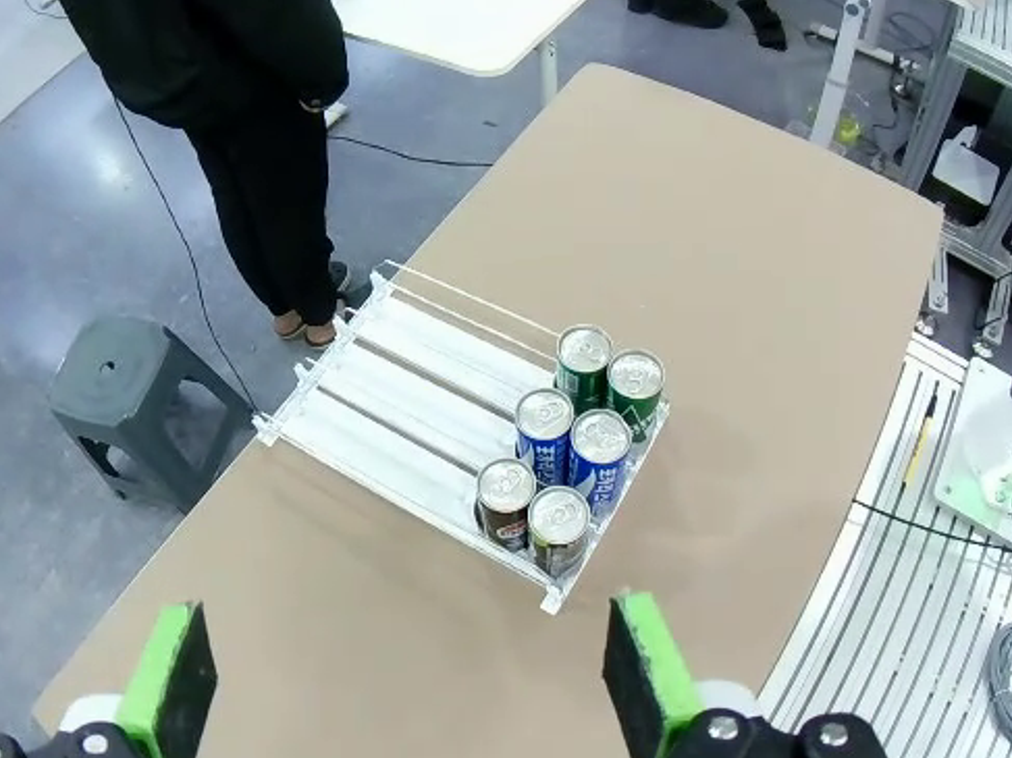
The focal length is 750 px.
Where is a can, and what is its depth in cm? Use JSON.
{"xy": [599, 437], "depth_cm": 61.8}
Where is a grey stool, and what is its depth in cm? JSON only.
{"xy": [123, 372], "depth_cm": 150.0}
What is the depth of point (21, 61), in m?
3.22
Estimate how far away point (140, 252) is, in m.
2.30
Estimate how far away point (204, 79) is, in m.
1.14
